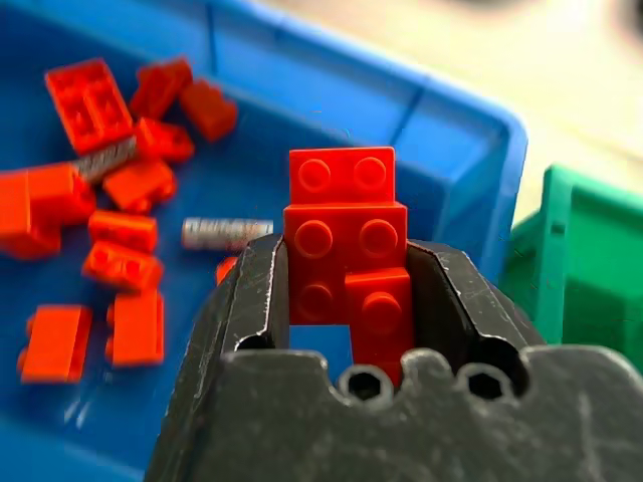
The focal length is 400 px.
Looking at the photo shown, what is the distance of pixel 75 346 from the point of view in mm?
161

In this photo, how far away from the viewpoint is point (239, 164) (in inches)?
8.64

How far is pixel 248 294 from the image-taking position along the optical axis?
0.068 m

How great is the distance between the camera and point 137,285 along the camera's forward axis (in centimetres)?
16.8

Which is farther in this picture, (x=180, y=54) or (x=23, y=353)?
(x=180, y=54)

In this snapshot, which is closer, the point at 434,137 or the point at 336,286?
the point at 336,286

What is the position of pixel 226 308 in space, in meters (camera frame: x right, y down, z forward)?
(-0.015, 0.011, 0.067)

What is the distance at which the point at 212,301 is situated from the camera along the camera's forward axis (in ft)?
0.229

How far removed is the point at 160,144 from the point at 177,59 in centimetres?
5.2

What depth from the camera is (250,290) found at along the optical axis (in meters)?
0.068

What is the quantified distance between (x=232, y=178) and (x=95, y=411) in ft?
0.416

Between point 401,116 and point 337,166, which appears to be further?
point 401,116

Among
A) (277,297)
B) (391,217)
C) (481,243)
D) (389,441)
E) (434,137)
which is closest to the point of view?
(389,441)

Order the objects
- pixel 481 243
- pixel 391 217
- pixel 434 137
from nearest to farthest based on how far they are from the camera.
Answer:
pixel 391 217, pixel 481 243, pixel 434 137

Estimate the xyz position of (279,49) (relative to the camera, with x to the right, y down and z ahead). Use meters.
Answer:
(-0.019, -0.098, 0.202)

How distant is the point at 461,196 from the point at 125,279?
0.170m

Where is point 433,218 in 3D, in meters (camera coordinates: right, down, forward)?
(0.066, -0.013, 0.224)

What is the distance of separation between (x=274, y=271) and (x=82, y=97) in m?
0.176

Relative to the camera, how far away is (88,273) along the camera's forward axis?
0.556 feet

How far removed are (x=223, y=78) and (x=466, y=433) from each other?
8.98 inches

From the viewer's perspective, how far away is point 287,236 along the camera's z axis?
0.095 metres

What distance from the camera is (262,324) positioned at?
2.41 inches
